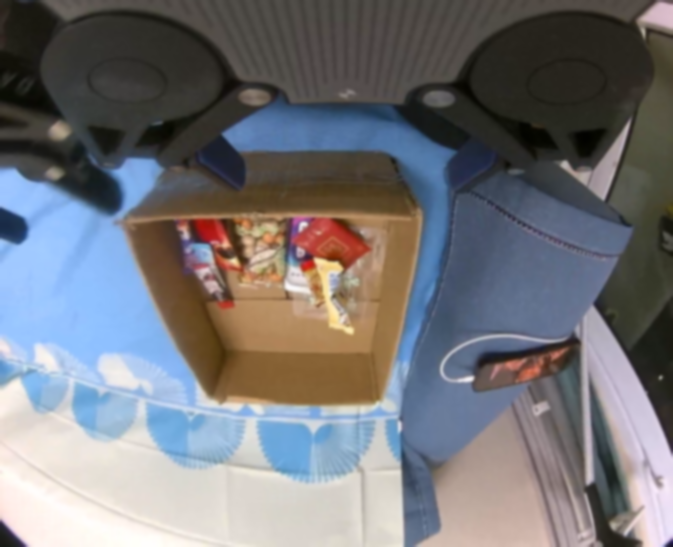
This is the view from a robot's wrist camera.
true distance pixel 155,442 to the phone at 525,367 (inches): 31.9
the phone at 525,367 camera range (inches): 14.2
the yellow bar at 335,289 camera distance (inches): 15.3
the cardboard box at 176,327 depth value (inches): 14.1
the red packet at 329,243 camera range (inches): 14.2
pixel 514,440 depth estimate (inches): 33.3
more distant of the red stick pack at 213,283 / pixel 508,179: red stick pack at 213,283
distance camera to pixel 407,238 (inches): 11.8
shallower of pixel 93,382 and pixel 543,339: pixel 543,339
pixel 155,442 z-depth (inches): 22.9
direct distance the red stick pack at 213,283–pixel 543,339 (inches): 17.5
